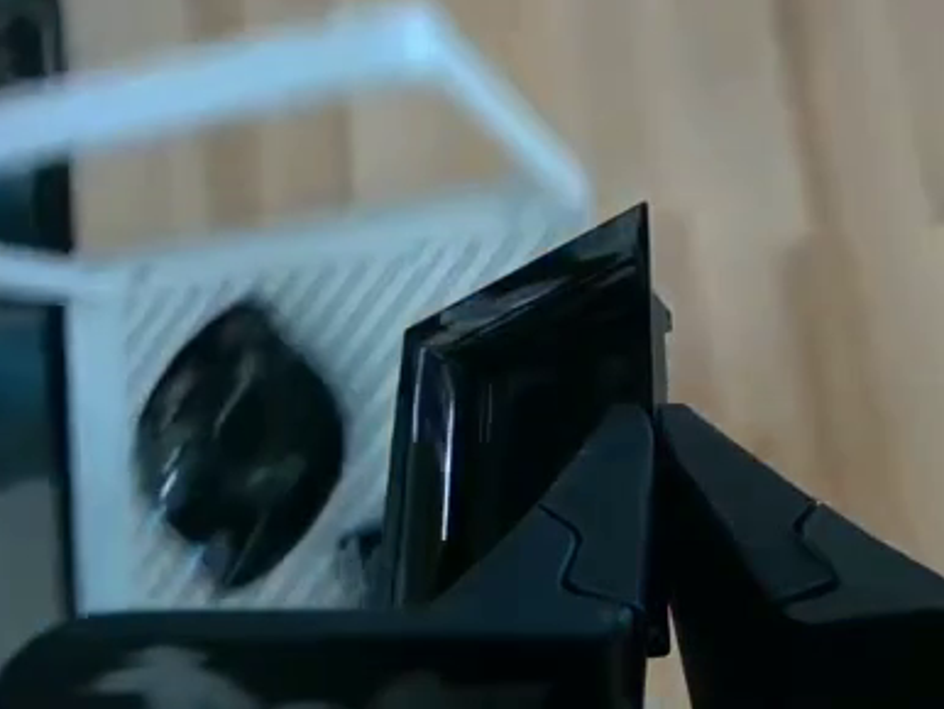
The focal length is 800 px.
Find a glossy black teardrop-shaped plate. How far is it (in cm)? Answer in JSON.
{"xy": [240, 436], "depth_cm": 29.7}
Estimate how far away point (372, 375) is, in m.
0.321
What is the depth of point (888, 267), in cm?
28.7
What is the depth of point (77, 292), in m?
0.338
